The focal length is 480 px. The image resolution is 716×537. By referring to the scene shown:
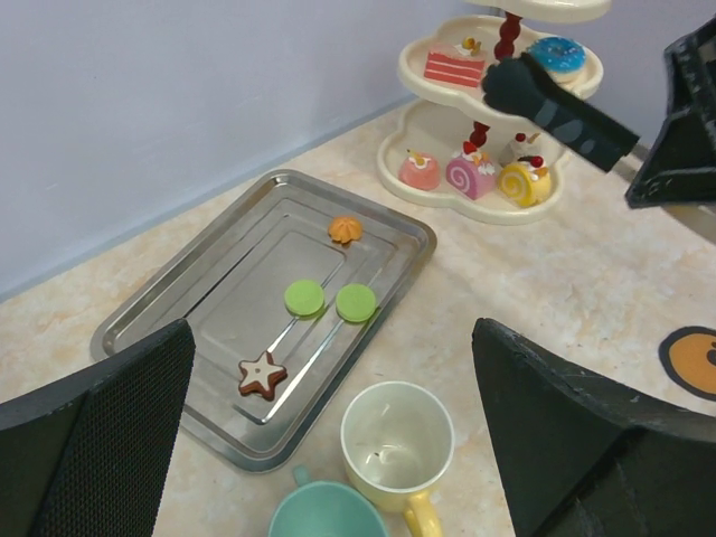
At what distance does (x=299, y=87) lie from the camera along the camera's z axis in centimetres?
68.2

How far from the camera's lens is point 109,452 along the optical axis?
9.1cm

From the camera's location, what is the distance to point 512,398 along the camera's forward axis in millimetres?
117

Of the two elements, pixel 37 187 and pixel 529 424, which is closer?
pixel 529 424

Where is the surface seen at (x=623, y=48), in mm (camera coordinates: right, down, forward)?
(384, -319, 715)

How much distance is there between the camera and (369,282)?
557 millimetres

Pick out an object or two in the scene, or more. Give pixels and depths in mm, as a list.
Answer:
- star cookie [261, 375]: 471 mm

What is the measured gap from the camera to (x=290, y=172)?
0.669 m

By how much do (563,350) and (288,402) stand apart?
28.2cm

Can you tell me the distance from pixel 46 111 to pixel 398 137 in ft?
1.472

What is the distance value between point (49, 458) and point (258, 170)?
2.162ft

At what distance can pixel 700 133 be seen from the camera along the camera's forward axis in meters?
0.297

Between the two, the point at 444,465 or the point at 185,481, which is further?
the point at 185,481

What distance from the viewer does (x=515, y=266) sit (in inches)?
22.47

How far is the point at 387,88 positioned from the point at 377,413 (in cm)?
58.2

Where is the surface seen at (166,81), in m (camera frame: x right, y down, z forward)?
(-0.225, -0.220, 0.553)

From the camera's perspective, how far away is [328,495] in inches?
14.23

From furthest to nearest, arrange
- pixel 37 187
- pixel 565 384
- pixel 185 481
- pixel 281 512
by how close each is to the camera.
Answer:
1. pixel 37 187
2. pixel 185 481
3. pixel 281 512
4. pixel 565 384
